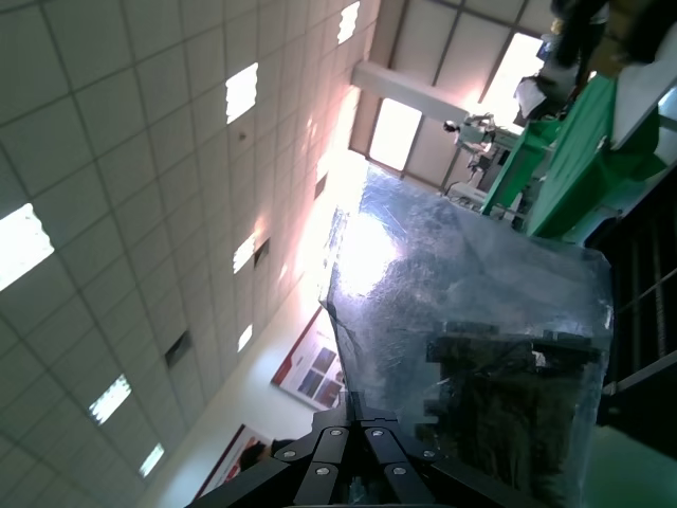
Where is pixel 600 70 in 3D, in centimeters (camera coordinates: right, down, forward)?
(108.3, -74.4, 167.9)

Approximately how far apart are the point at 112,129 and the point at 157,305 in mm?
2305

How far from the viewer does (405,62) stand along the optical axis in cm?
707.4

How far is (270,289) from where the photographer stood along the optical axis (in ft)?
26.372

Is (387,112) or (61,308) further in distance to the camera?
(387,112)

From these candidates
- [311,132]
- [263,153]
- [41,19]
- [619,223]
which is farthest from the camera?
[311,132]

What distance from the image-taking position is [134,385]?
5.203 meters

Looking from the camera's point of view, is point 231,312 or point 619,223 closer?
point 619,223

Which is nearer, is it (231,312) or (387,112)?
(231,312)

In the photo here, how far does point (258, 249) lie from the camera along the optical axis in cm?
682.1

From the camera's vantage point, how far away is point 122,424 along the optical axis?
5308mm

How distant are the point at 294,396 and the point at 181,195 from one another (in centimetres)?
476.1

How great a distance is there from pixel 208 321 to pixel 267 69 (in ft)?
12.079

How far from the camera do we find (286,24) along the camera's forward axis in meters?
4.826

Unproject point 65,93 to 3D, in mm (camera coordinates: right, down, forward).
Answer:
(-1860, -1089, 2820)

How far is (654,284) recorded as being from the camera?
53.2cm

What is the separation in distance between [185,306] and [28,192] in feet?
9.418

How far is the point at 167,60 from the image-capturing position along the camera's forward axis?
350.5 centimetres

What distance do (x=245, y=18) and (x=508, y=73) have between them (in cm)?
426.7

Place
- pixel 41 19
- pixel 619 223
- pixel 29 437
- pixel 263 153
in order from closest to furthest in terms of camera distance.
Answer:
pixel 619 223
pixel 41 19
pixel 29 437
pixel 263 153

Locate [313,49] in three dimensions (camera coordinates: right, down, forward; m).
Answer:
(-0.301, -2.761, 5.621)

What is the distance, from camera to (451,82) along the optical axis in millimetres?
6899

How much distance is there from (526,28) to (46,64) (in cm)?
606.8
